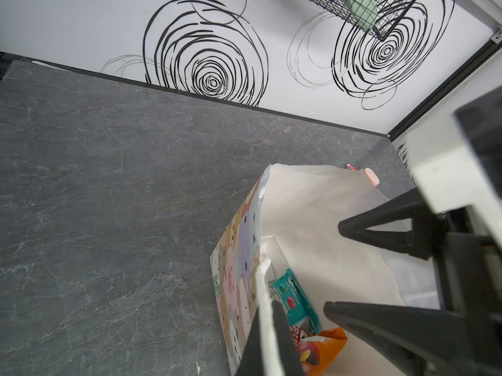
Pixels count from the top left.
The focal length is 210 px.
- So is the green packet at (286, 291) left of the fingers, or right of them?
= right
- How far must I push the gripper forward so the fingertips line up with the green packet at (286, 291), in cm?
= 18.2
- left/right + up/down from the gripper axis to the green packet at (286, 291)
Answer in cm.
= right 2.6 and down 21.5
